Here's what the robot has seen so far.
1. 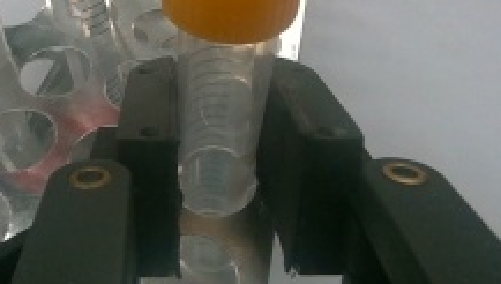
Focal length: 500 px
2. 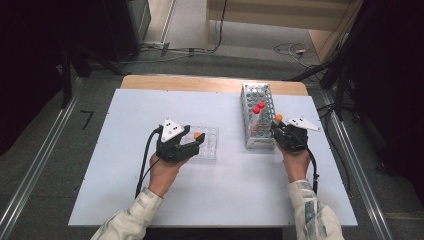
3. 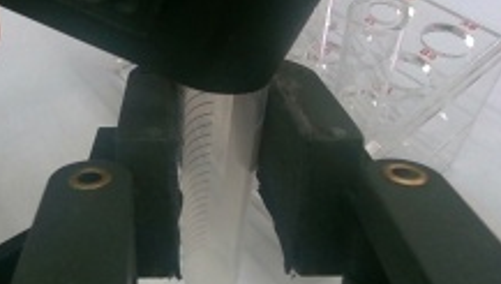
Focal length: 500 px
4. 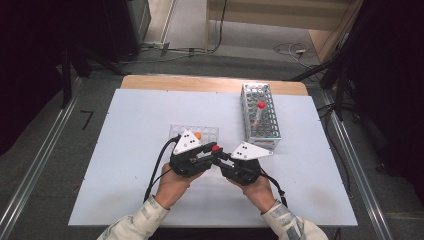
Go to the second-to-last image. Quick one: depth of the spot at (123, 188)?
68 millimetres

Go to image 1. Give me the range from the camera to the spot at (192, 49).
70 millimetres

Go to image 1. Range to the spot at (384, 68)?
250 millimetres

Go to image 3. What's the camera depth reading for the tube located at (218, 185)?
96 millimetres

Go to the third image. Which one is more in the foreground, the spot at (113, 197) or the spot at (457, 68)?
the spot at (113, 197)

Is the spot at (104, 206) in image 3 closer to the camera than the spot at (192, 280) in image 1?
yes

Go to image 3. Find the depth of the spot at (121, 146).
74 millimetres

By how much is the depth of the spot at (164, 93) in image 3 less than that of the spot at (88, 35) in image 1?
47 millimetres

